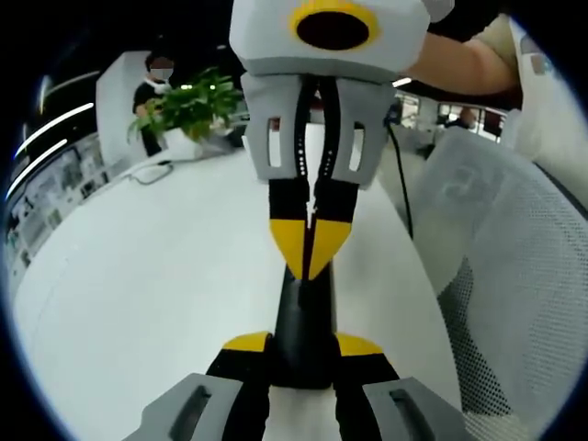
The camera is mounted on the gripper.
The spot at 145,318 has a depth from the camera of 12.9 centimeters.
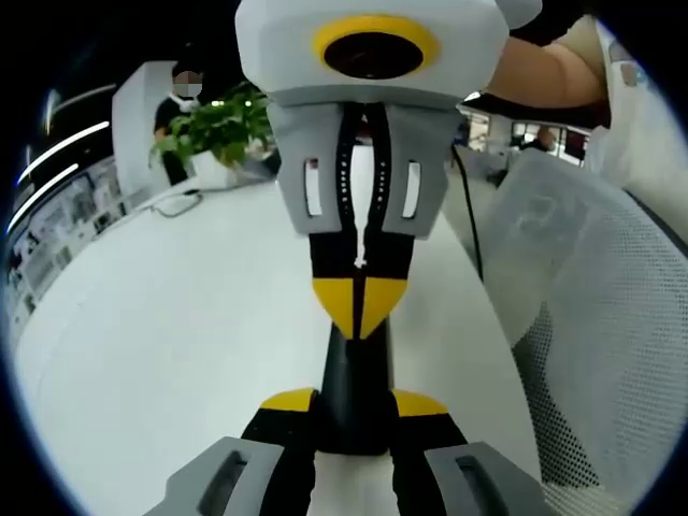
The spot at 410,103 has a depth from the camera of 7.3 centimeters.
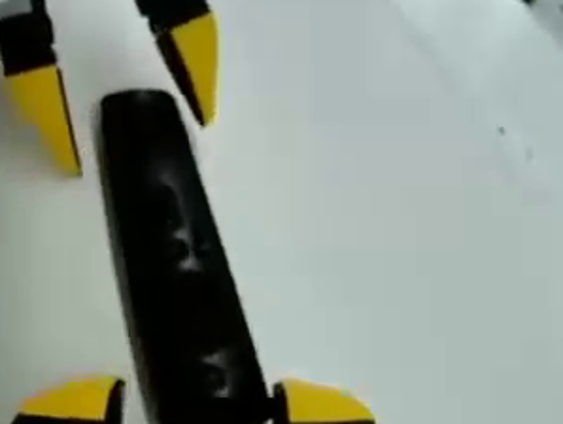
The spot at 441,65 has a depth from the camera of 33.7 centimeters.
